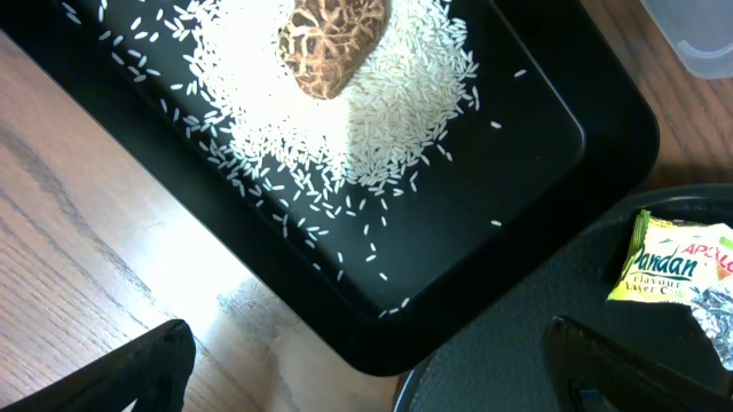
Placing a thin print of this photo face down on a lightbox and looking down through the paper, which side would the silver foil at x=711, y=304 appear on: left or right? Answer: Left
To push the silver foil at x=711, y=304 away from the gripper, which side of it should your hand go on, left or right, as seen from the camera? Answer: Left
